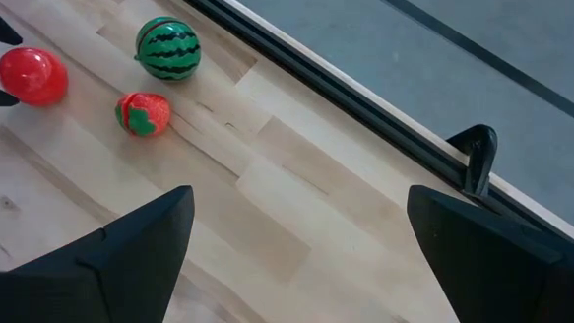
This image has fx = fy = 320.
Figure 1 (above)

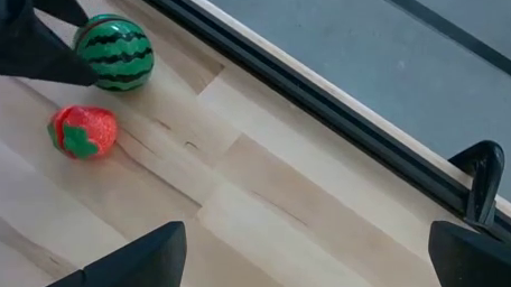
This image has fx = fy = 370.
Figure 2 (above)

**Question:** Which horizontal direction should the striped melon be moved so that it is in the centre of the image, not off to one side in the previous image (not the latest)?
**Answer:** right

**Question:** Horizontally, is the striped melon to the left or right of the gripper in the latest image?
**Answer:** left

